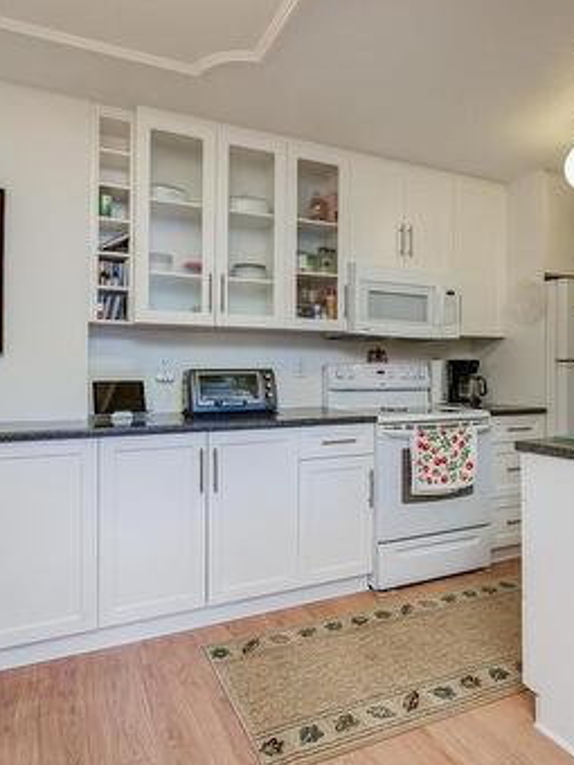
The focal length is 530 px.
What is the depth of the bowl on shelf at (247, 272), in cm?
290.9
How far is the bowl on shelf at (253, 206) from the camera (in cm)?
287.7
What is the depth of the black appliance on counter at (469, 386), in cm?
361.3
